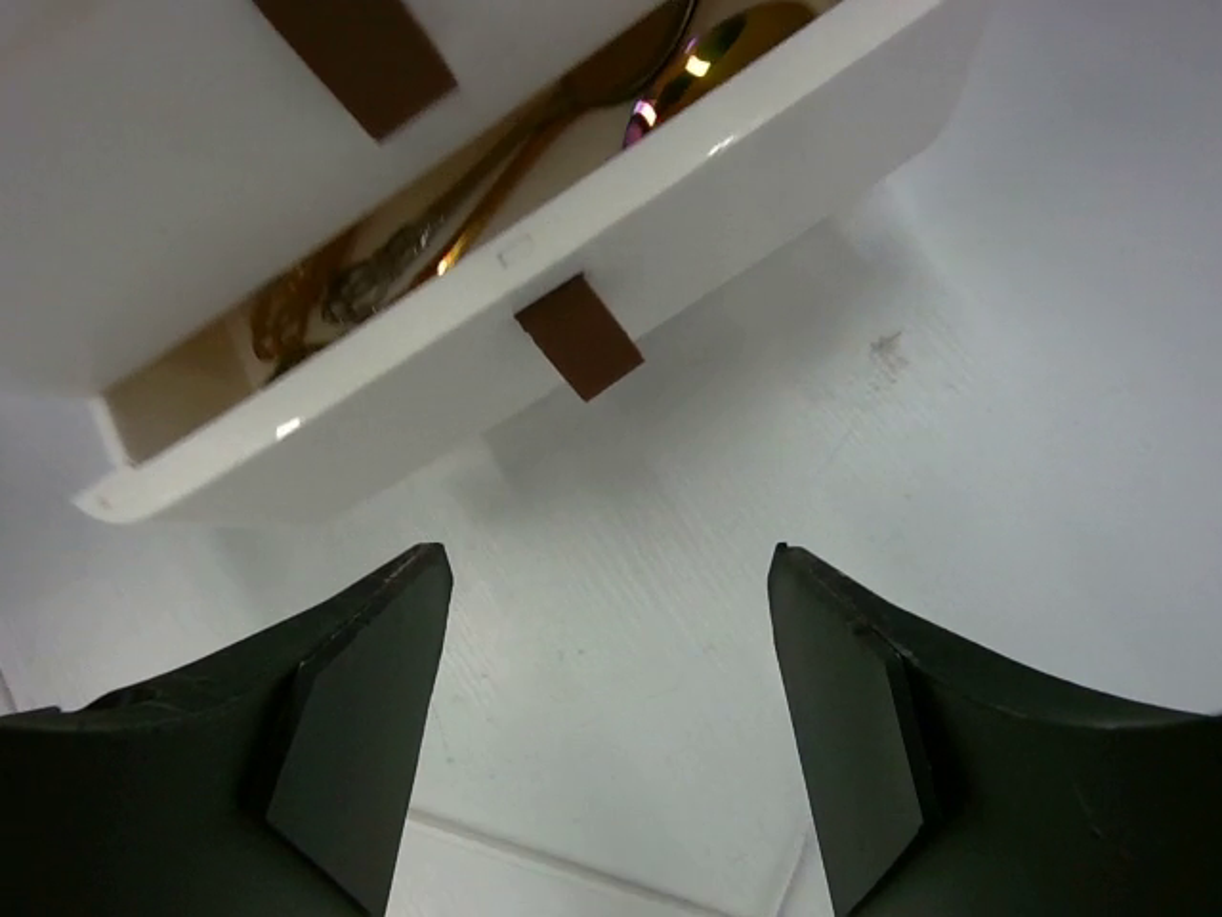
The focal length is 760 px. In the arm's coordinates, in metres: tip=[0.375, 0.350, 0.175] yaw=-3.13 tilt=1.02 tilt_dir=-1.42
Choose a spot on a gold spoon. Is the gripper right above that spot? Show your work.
Gold spoon: pixel (739, 39)
Where the gripper would land: (696, 567)
Offset right in the image ≈ 0.028 m
Offset up in the image ≈ 0.153 m
Image right, in the arm's axes = (cos(yaw), sin(yaw)) = (cos(-3.13), sin(-3.13)) = (-1.000, -0.012)
Image up, in the arm's axes = (-sin(yaw), cos(yaw)) = (0.012, -1.000)
Move = offset right × image right + offset up × image up = 0.028 × (-1.000, -0.012) + 0.153 × (0.012, -1.000) = (-0.026, -0.153) m
New position = tip + move = (0.375, 0.350) + (-0.026, -0.153) = (0.349, 0.197) m
Length of the move = √((-0.026)² + (-0.153)²) = 0.155 m
Lined up (within 0.02 m)? 0.155 ≥ 0.02, so no
